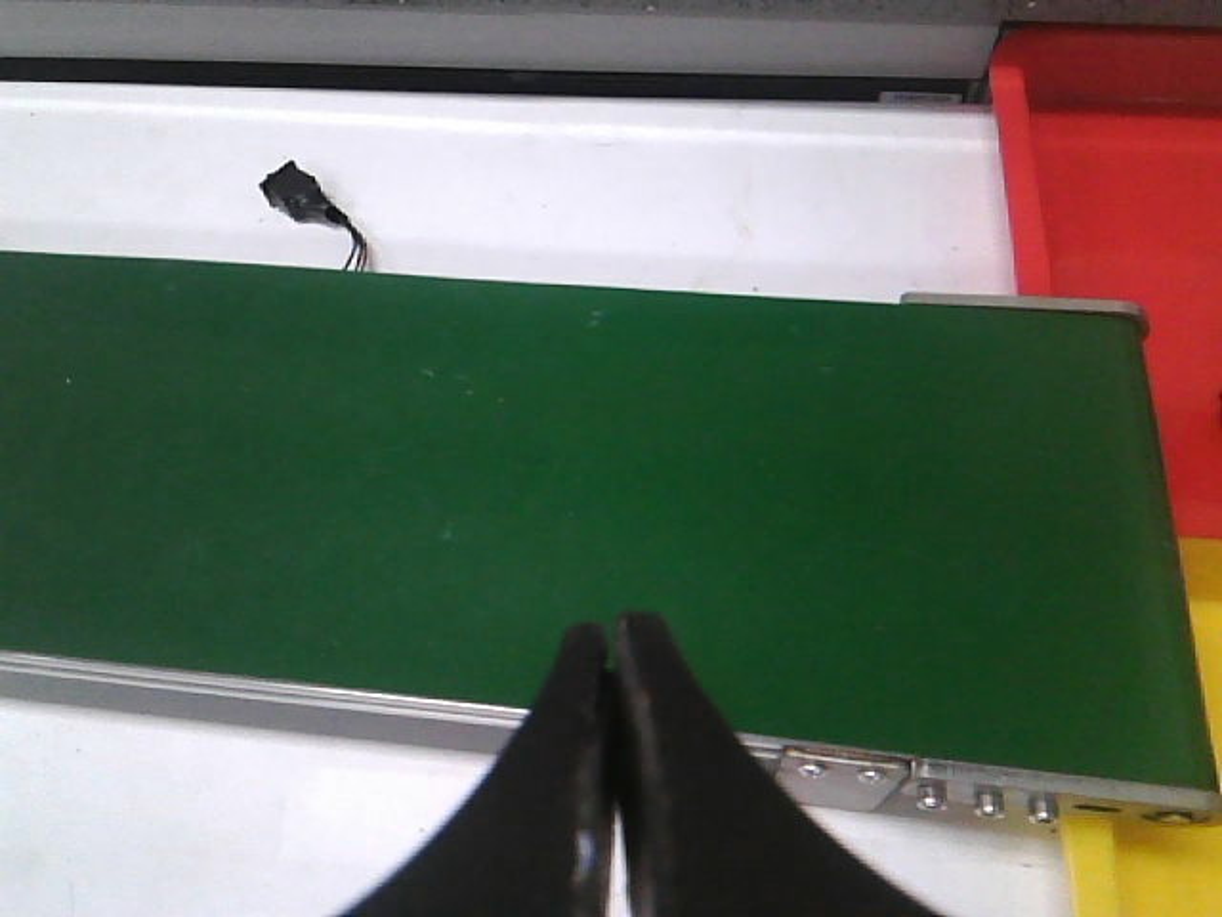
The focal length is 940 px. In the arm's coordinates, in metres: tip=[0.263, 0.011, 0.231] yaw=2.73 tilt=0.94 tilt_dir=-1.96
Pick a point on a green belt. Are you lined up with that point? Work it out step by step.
Green belt: pixel (573, 478)
Going straight down, the gripper lands at: (647, 882)
Error right in the picture ≈ -0.020 m
Error up in the picture ≈ 0.113 m
Picture right, in the arm's axes = (cos(yaw), sin(yaw)) = (cos(2.73), sin(2.73)) = (-0.916, 0.400)
Picture up, in the arm's axes = (-sin(yaw), cos(yaw)) = (-0.400, -0.916)
Move = error right · picture right + error up · picture up = -0.020 · (-0.916, 0.400) + 0.113 · (-0.400, -0.916) = (-0.027, -0.112) m
New position = tip + move = (0.263, 0.011) + (-0.027, -0.112) = (0.236, -0.101) m
Length of the move = √((-0.027)² + (-0.112)²) = 0.115 m
Lined up (within 0.02 m)? 0.115 ≥ 0.02, so no
